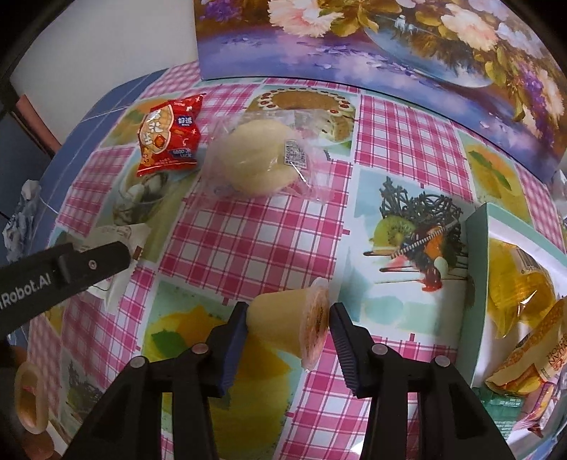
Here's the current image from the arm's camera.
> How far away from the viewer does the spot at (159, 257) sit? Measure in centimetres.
14.9
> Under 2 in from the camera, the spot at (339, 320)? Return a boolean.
False
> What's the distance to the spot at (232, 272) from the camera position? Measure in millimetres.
139
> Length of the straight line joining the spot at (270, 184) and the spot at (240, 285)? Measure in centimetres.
6.8
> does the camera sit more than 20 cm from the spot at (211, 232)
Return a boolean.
False
